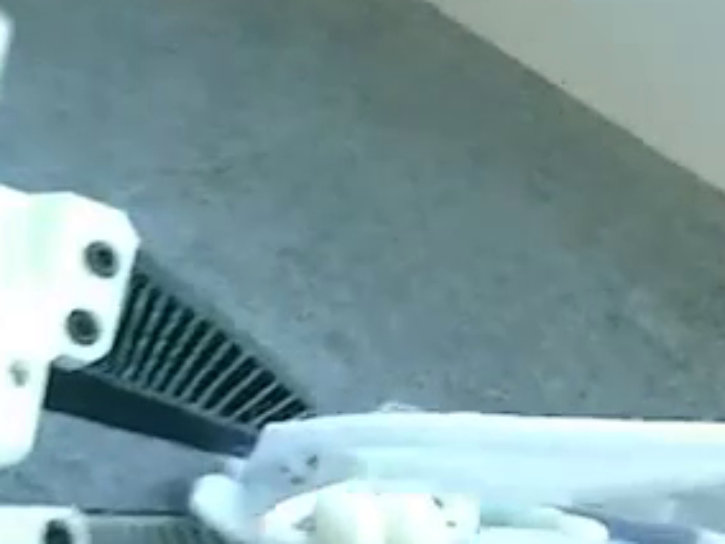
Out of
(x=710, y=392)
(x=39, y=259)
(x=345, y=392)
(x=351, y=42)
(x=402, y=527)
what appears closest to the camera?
(x=402, y=527)

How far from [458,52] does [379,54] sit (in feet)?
0.156

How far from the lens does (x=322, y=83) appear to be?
0.549 meters

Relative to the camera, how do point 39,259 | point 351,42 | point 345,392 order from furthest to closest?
1. point 351,42
2. point 345,392
3. point 39,259

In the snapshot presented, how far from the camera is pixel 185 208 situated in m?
0.449

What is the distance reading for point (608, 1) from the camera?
0.558m

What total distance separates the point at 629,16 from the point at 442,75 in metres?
0.095

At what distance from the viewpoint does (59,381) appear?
185mm

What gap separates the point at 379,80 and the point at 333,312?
179 mm

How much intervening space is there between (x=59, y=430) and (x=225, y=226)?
124 millimetres

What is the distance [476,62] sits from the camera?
0.607 meters

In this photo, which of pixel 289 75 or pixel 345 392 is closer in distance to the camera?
pixel 345 392

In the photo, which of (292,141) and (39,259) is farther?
(292,141)

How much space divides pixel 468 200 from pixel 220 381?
31.5cm

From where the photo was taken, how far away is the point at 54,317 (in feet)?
0.576

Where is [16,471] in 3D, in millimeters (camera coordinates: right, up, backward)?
(-99, -57, -334)

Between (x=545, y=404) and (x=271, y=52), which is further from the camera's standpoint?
(x=271, y=52)

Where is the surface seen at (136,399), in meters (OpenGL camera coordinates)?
(-0.038, -0.021, -0.193)

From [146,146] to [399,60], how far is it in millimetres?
165

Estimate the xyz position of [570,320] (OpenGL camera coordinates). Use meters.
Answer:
(0.084, -0.019, -0.458)

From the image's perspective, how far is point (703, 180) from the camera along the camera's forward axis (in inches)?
22.11

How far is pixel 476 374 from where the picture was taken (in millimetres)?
419

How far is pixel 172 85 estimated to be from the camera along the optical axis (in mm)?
513
